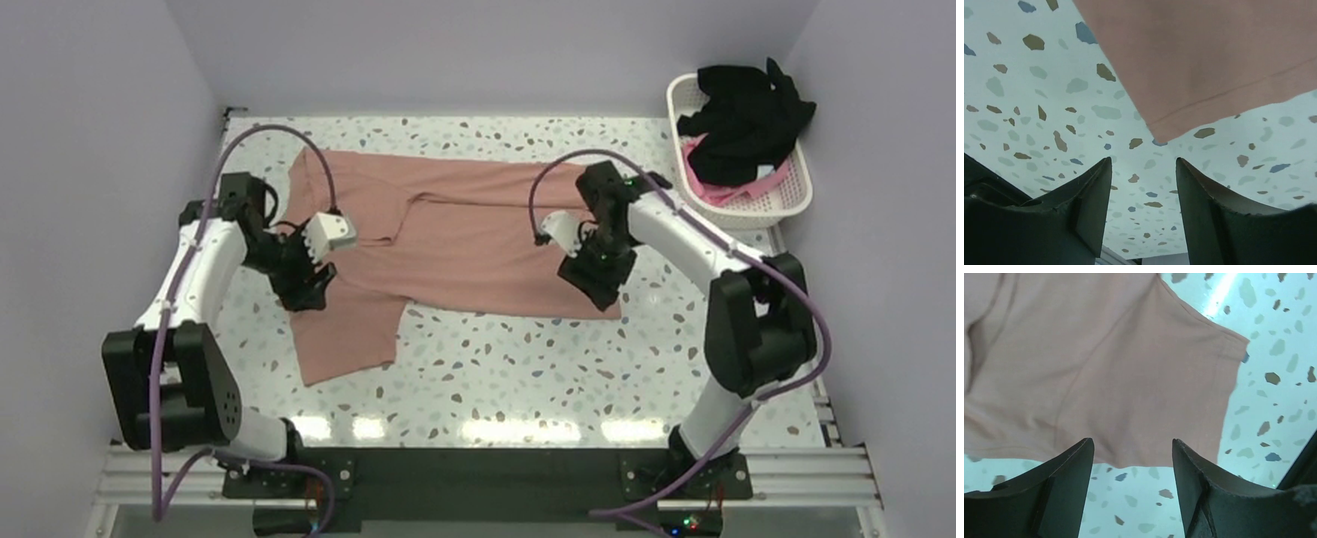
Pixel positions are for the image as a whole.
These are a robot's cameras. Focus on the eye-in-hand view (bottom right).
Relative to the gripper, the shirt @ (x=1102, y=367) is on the left.
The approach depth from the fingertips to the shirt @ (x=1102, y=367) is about 104 millimetres.
